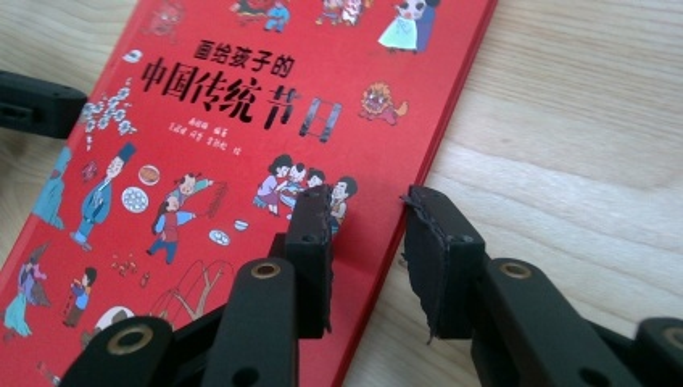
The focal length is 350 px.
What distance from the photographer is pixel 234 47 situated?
0.486ft

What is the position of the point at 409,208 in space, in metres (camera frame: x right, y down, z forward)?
(0.018, 0.004, 0.090)

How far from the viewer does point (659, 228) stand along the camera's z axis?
0.092 metres

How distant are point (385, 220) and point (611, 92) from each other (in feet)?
0.257

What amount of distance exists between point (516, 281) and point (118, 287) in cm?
13.8

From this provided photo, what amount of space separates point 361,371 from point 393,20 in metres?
0.115

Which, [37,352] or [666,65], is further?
[37,352]

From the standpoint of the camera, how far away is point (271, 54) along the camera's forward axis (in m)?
0.136

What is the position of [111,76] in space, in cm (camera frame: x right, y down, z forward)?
(-11.6, -6.0, 17.7)

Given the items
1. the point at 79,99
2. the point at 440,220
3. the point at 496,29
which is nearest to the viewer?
the point at 440,220

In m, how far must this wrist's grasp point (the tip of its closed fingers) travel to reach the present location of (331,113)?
0.037

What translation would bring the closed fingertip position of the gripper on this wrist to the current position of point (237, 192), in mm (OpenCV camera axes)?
(-44, -9, 8)

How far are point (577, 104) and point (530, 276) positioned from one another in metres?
0.070

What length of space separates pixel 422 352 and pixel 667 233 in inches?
2.87

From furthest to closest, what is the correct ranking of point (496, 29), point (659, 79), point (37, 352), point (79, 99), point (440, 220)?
point (79, 99), point (37, 352), point (496, 29), point (659, 79), point (440, 220)

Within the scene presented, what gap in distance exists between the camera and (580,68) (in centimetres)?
10.8

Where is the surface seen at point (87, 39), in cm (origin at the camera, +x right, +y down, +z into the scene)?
(-15.7, -9.6, 21.5)

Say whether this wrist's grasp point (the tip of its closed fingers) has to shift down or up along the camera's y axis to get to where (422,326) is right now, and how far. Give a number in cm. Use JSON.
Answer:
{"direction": "down", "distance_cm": 3.2}

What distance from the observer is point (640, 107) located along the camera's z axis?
10.0 cm

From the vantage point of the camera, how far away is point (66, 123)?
17.5 cm

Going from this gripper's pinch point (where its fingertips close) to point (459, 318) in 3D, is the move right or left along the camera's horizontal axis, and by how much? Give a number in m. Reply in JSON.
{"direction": "right", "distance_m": 0.017}

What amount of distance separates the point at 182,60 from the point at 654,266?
7.42 inches

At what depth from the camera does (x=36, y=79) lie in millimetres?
176

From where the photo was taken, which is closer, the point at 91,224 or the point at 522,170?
the point at 522,170

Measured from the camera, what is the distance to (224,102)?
0.456 feet

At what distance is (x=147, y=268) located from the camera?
129mm

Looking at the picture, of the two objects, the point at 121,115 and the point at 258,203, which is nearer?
the point at 258,203
